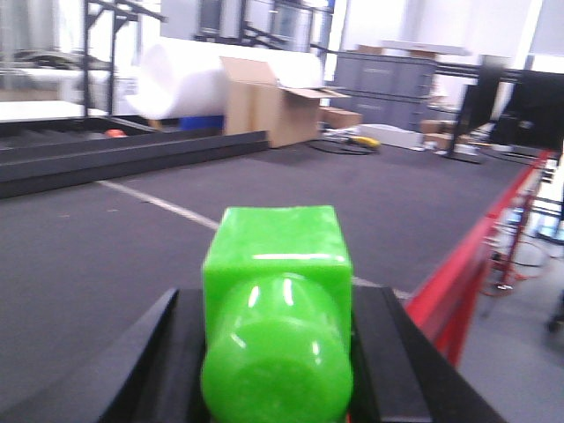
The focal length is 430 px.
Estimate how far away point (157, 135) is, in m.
1.607
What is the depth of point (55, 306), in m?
0.626
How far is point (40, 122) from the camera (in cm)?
190.9
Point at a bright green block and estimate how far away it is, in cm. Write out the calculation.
Location: (278, 268)
Endpoints: (205, 314), (350, 314)
Size in the image = 350 - 205 = 145 px
Real size ≈ 3.2 cm
Distance = focal length × real size / size in the image = 430 × 3.2 / 145 = 9.5 cm
